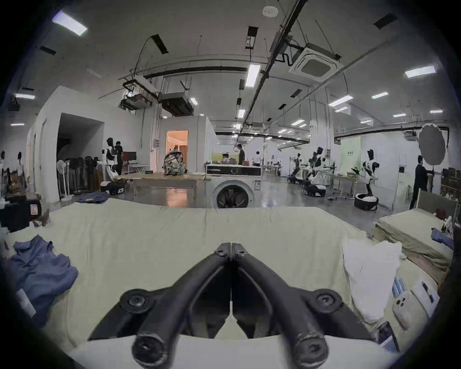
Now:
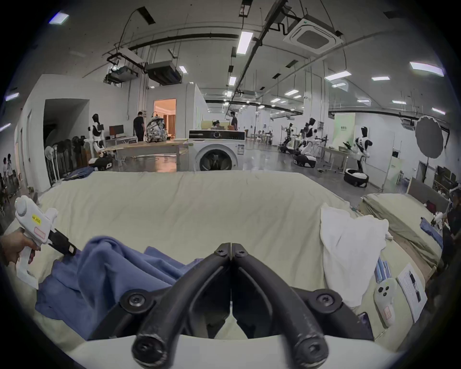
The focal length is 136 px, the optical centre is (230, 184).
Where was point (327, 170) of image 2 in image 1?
[338, 197]
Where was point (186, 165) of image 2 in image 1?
[203, 199]
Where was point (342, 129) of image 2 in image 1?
[349, 155]
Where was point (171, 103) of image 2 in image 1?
[183, 134]
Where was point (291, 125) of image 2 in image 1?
[299, 155]
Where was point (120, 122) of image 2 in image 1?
[134, 149]
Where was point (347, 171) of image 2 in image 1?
[357, 197]
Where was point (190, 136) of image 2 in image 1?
[208, 171]
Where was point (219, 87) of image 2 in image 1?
[228, 120]
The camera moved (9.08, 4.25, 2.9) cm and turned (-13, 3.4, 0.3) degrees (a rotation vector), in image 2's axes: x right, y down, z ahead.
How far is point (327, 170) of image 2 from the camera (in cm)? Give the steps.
In image 1: (338, 197)
Lens distortion: too large to triangulate
Depth by eye: about 372.8 cm
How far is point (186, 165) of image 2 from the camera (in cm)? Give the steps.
In image 1: (203, 199)
Lens distortion: small
Corrected for the turn = (203, 199) rotated by (13, -3.4, -0.3) degrees = (194, 168)
Parallax in x = 194 - 186 = 8 px, too small to triangulate
Depth by eye: about 140.2 cm
